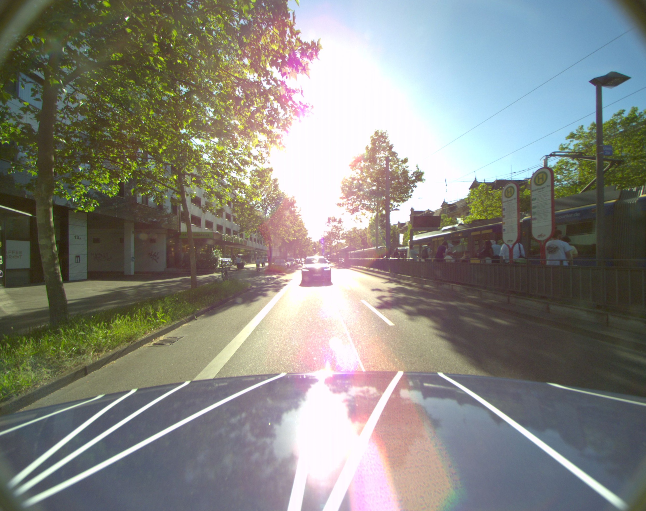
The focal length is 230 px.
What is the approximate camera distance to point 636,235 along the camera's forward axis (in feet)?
20.5

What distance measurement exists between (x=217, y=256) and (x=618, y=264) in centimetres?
2528

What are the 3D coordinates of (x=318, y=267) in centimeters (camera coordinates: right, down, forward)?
(-35, 58, 1460)

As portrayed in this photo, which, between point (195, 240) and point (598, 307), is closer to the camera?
point (598, 307)

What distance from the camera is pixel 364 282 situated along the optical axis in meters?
14.3

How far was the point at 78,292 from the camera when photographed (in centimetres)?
1049

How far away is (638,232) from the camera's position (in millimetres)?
6387

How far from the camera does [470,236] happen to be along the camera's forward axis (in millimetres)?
13014

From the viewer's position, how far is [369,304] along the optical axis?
8.00 m

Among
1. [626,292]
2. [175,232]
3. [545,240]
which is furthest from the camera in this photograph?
[175,232]

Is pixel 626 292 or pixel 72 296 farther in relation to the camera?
pixel 72 296

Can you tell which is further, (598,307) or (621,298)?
(598,307)

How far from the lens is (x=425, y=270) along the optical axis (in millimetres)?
10720

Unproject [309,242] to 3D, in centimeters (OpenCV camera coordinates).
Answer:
(-358, -372, 5610)

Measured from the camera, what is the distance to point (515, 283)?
6016 mm

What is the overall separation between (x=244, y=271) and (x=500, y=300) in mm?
24397

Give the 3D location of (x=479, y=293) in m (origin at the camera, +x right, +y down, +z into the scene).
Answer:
(4.96, 1.12, 7.24)

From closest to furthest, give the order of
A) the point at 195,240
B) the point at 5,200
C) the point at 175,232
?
the point at 5,200 → the point at 175,232 → the point at 195,240

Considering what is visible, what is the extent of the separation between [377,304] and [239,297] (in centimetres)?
589

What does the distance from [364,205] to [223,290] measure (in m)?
15.7

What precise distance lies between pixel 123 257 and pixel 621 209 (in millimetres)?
32027

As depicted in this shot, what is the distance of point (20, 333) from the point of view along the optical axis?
5.08m

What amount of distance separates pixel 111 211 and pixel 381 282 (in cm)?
1821
